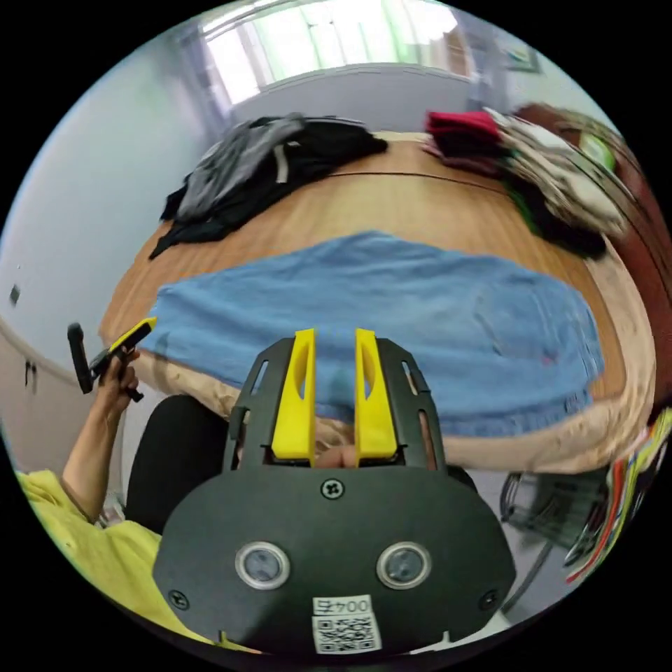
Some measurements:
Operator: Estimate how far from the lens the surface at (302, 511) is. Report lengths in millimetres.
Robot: 39 millimeters
